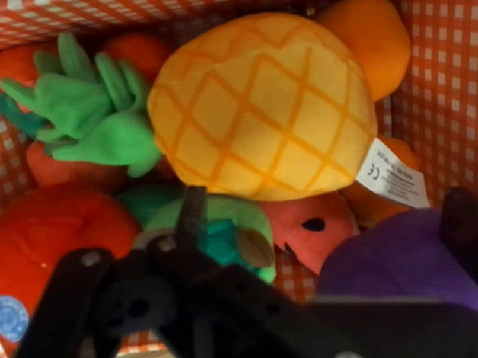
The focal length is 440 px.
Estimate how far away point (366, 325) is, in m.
0.089
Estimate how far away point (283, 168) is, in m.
0.167
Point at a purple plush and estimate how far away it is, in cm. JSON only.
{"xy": [393, 262], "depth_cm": 17.1}
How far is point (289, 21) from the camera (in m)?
0.177
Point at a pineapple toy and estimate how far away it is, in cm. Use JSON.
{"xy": [258, 125], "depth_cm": 16.3}
